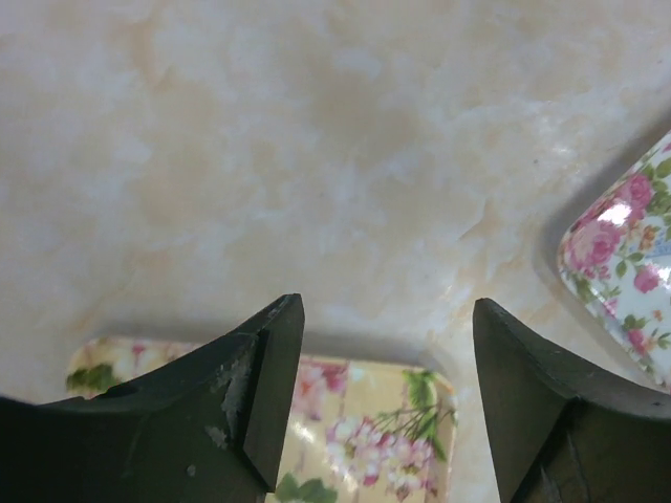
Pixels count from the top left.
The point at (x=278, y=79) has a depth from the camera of 242 mm.
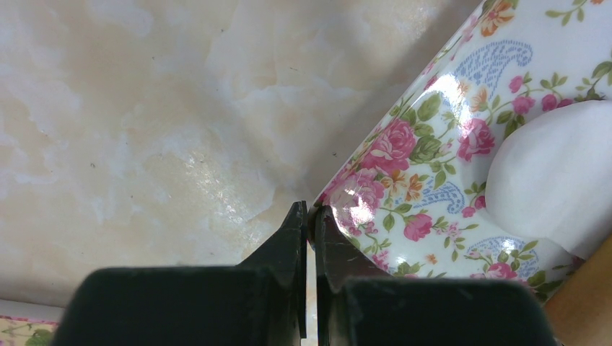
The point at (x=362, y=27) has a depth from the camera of 132 mm.
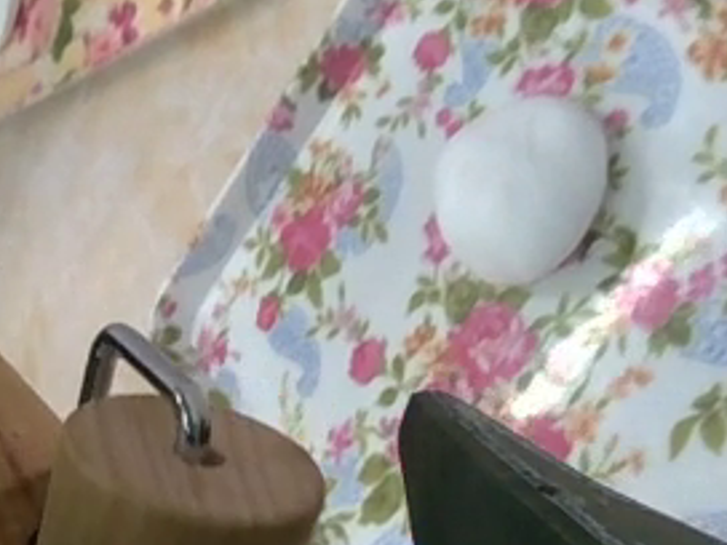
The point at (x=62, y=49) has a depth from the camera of 573 mm.
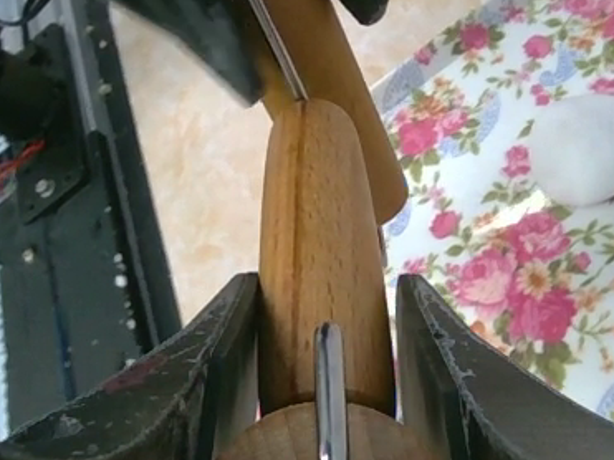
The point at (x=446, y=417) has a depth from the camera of 84 mm.
